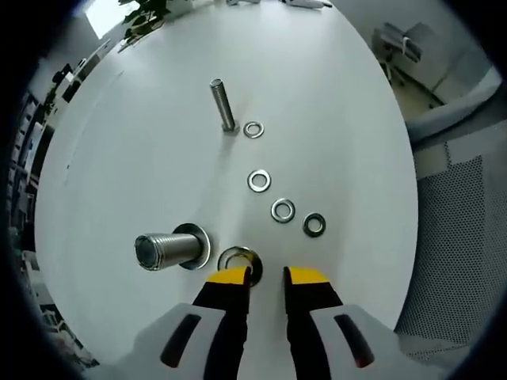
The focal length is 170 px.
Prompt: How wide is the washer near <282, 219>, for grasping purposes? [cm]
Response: 1.9

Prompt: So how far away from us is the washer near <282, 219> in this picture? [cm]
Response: 13.2

